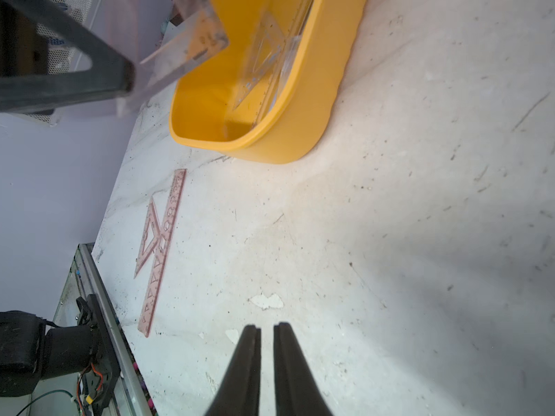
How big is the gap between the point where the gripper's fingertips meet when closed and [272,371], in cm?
10.3

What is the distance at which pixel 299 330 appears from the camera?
0.170 metres

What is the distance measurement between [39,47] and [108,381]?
14.62 inches

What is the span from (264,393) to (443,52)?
0.817 feet

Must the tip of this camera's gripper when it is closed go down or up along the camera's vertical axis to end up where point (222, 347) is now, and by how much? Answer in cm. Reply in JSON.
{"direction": "down", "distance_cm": 6.8}

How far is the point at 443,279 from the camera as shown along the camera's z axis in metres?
0.128

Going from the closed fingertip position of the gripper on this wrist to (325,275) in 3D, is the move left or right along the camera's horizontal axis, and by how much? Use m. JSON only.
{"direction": "right", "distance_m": 0.038}

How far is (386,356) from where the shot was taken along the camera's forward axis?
0.136 m

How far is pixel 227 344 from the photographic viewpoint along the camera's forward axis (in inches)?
8.18

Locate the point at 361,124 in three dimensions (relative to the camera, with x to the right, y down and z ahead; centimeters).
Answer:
(6.1, -5.7, 17.4)

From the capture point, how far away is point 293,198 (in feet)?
0.647

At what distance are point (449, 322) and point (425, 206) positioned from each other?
0.057 meters

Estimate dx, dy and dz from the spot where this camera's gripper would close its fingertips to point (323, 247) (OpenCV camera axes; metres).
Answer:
(0.038, -0.023, 0.076)

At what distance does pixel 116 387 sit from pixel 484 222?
0.443 m

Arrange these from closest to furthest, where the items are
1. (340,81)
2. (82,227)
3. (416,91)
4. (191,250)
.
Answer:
1. (416,91)
2. (340,81)
3. (191,250)
4. (82,227)

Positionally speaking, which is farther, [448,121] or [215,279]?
[215,279]

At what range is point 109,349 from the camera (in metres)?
0.336

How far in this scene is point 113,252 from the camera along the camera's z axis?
425 millimetres

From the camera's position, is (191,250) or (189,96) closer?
(189,96)

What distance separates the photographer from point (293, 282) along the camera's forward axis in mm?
181

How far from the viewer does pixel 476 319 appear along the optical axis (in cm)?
11.8

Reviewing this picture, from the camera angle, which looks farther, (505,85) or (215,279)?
(215,279)

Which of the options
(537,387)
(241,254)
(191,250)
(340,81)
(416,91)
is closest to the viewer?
(537,387)

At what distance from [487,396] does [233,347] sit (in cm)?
16.5

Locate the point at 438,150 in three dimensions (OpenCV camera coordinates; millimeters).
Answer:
(94, -31, 142)

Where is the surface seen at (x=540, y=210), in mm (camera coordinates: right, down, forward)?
(119, 1, 113)

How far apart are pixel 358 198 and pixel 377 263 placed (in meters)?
0.042
